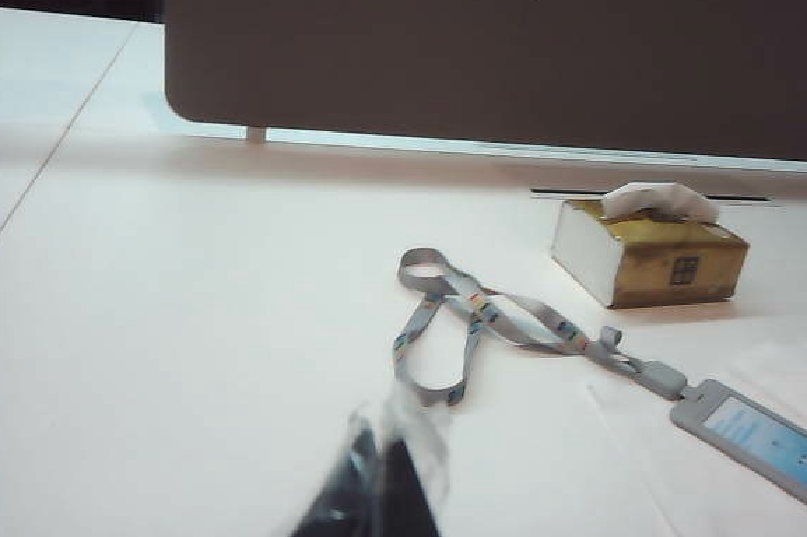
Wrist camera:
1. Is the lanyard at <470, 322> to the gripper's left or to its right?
right
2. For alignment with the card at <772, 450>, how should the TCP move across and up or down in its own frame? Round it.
right by 21 cm, down by 24 cm
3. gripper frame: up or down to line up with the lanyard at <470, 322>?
down
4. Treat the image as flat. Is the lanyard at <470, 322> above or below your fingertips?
above
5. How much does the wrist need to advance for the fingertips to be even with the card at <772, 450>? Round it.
21 cm
